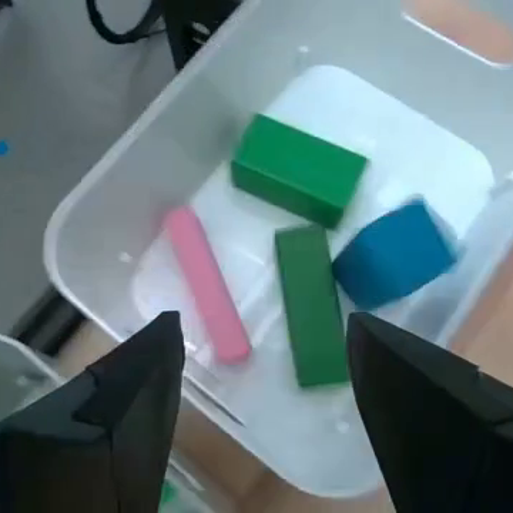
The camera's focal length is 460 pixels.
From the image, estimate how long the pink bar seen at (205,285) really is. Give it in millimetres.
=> 78mm.
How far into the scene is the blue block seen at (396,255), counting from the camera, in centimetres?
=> 17.4cm.
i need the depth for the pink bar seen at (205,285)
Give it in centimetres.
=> 21.2cm.
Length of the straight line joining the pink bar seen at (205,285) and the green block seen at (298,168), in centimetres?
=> 6.9cm.
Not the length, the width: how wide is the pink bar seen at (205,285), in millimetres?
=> 17mm.
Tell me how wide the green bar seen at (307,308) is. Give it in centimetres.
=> 2.4cm.
